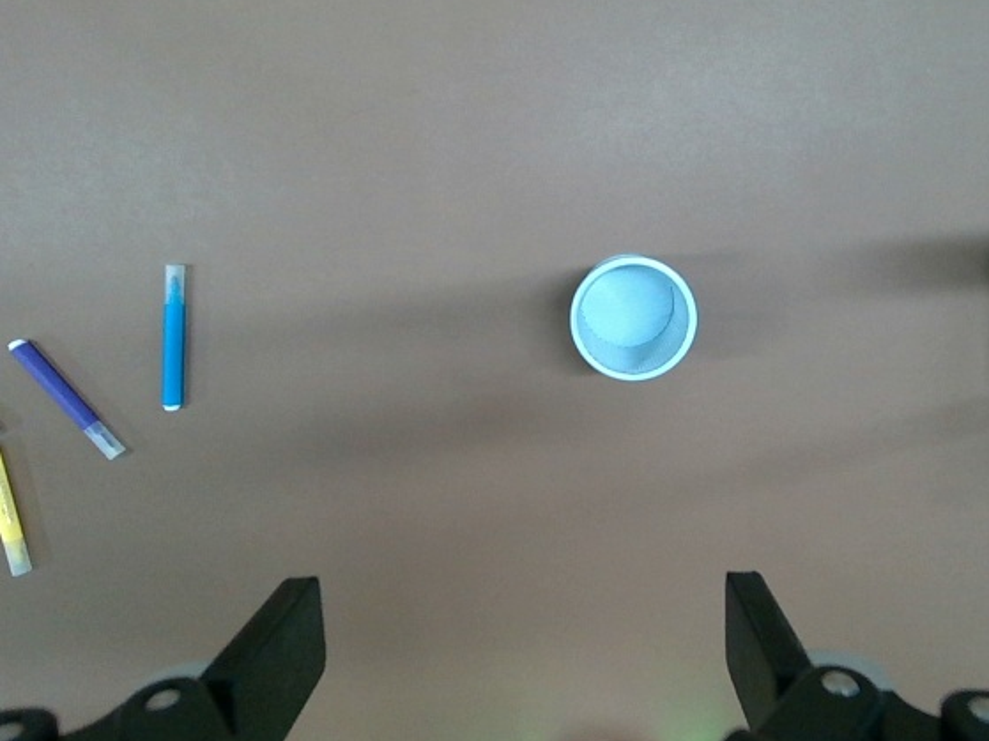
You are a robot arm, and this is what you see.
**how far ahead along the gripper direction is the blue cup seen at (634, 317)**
42.5 cm

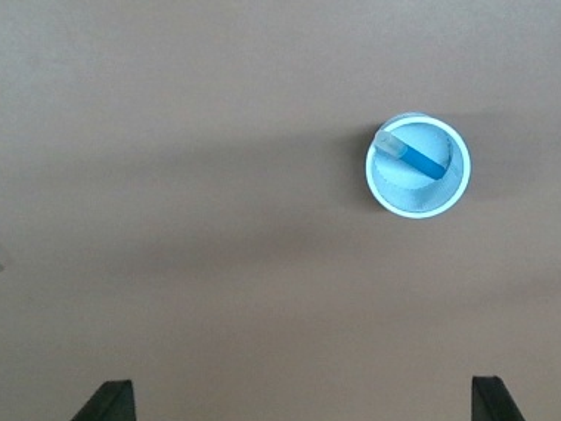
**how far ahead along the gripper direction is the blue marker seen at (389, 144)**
42.6 cm

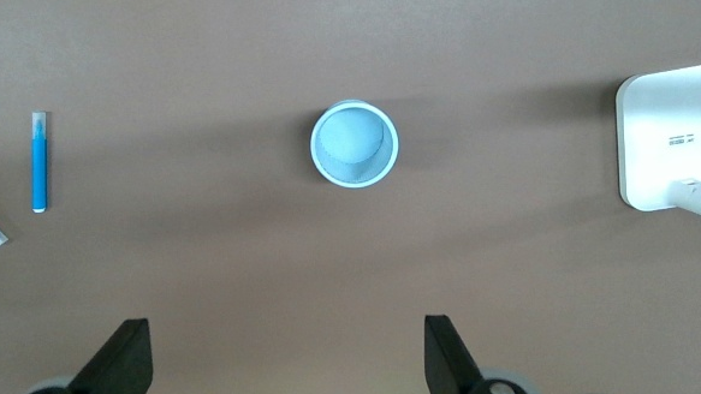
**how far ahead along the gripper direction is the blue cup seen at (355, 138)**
41.5 cm

